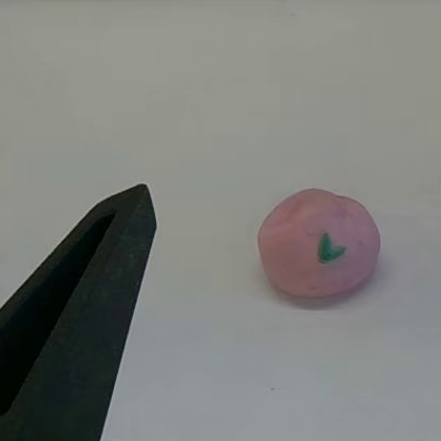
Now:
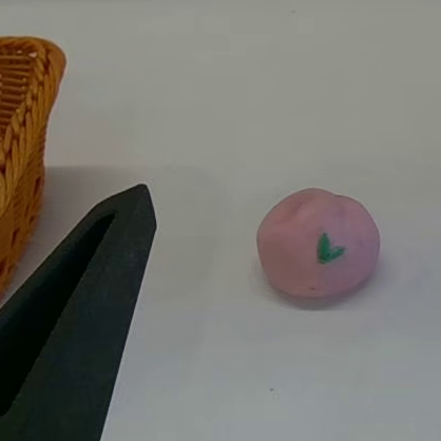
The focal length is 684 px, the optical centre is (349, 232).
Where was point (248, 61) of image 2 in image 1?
[248, 63]
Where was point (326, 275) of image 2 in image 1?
[327, 275]
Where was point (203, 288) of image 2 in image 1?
[203, 288]
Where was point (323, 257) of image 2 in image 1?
[324, 257]
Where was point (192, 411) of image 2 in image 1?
[192, 410]
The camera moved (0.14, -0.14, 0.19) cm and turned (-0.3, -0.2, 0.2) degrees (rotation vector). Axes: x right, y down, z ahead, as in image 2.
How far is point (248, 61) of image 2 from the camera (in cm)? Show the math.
Same point in image 1: (248, 63)
Lens distortion: small
Without the rotation = (248, 63) rotated by (0.3, 0.2, -0.2) degrees = (250, 60)
Disparity in x = 250 - 248 = 2 px, too small to triangulate
Depth by eye ≈ 55.9 cm
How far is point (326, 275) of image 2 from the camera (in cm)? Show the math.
Same point in image 1: (327, 275)
Lens distortion: small
Without the rotation = (327, 275) rotated by (0.3, 0.2, -0.2) degrees = (330, 271)
Disparity in x = 330 - 326 = 4 px, too small to triangulate
Depth by eye ≈ 32.8 cm
